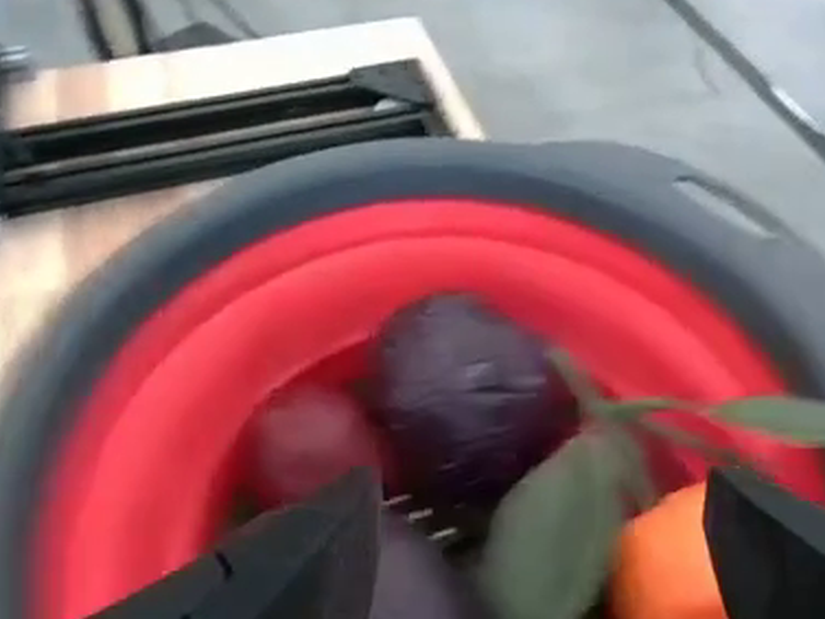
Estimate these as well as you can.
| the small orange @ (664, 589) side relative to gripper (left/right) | right |
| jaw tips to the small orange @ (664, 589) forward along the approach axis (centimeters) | 3.0 |
